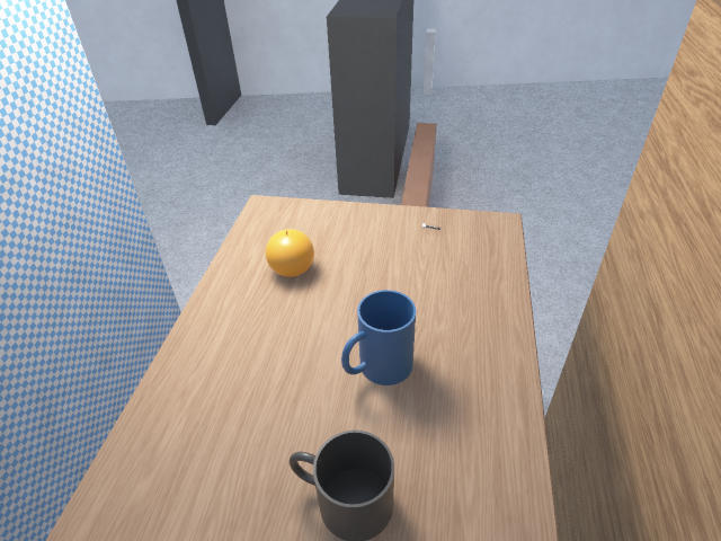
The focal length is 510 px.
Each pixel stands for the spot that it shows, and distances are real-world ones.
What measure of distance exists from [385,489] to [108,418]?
2.787 ft

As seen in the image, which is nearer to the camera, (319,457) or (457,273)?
(319,457)

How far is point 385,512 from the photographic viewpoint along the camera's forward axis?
1.791 feet

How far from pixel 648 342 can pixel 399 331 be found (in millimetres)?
436

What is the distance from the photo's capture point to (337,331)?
79.2cm

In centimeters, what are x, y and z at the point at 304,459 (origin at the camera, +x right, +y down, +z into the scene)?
(-6.1, 20.5, 55.7)

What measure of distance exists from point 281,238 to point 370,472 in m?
0.41

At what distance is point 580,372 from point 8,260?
44.64 inches

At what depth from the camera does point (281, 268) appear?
0.85 m

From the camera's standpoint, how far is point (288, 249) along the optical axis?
840 millimetres

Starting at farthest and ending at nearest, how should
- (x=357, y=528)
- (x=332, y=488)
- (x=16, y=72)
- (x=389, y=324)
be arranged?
(x=16, y=72), (x=389, y=324), (x=332, y=488), (x=357, y=528)

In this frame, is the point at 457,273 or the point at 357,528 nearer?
the point at 357,528

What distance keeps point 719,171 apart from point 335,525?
0.63 meters

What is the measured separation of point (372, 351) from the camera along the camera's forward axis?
674 millimetres

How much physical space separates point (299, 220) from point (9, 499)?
2.289 ft

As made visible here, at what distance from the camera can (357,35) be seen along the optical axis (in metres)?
1.96

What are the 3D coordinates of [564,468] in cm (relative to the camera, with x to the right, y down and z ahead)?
(48.0, 46.4, 120.5)

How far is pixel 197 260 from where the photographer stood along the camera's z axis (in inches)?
83.34

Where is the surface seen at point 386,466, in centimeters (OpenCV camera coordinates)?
(2.9, 21.7, 57.1)

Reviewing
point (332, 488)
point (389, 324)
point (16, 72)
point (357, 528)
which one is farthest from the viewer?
point (16, 72)

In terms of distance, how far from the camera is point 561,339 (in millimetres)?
1740

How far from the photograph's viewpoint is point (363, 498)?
0.59 meters

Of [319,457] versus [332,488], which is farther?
[332,488]
